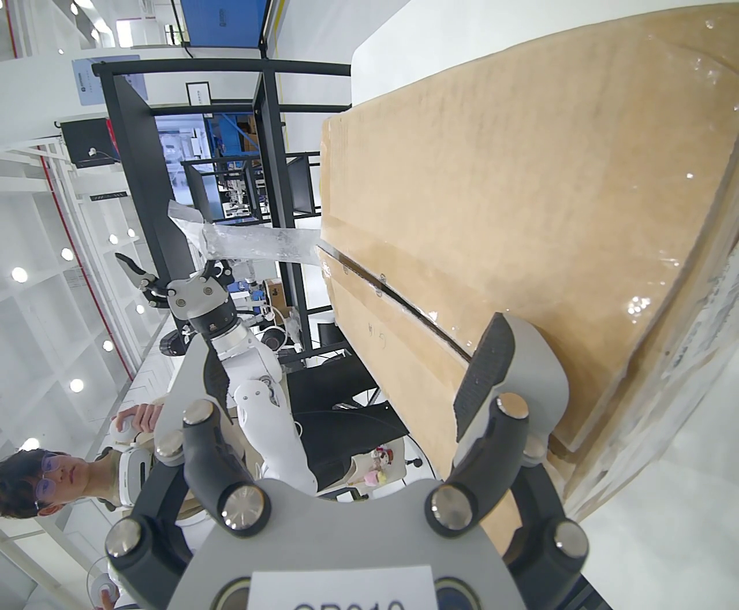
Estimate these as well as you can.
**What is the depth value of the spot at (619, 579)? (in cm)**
23.9 centimetres.

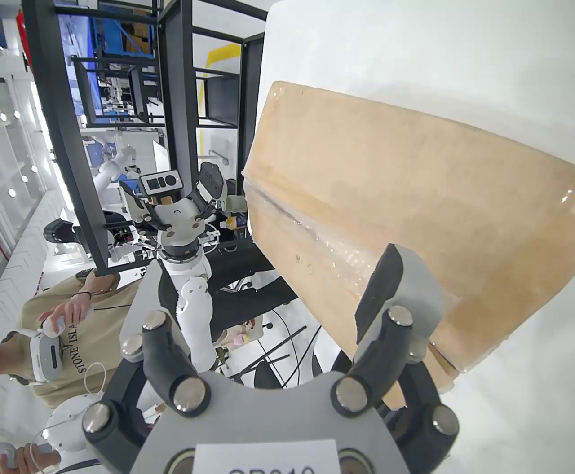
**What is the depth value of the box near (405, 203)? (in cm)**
15.8 centimetres.

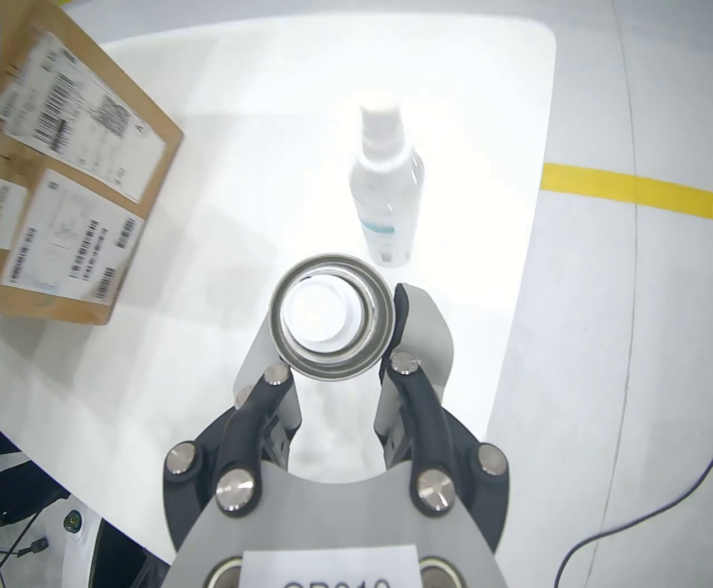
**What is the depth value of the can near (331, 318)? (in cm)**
8.0 centimetres.

